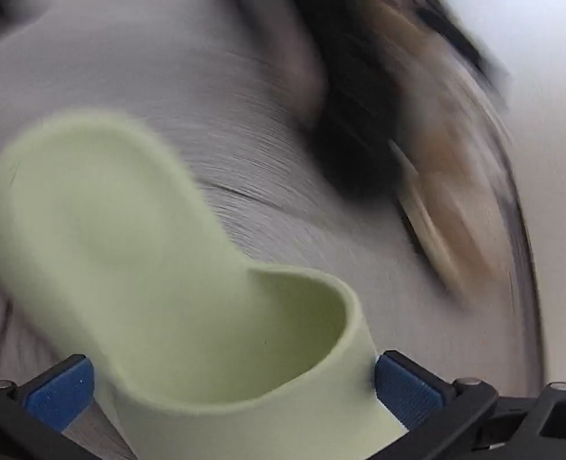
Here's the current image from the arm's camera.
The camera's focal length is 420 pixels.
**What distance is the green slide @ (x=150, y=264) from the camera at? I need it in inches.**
5.9 inches.

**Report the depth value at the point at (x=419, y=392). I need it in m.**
0.098 meters.

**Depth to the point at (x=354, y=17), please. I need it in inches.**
10.6 inches.

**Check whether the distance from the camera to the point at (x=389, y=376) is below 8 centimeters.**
No.

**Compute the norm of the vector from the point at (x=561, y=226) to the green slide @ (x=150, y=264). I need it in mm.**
352 millimeters.

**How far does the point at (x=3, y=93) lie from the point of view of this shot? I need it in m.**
0.192 meters.

